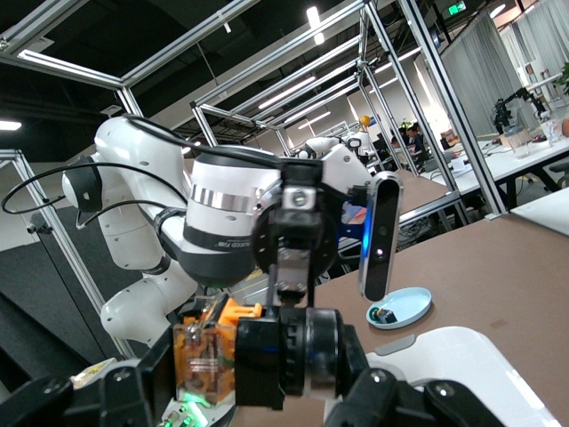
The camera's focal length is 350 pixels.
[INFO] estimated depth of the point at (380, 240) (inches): 10.5
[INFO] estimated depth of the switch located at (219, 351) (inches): 5.2
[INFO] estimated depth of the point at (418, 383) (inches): 17.0
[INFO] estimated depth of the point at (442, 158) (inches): 74.1
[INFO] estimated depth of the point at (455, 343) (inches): 18.6
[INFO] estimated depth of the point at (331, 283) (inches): 56.2
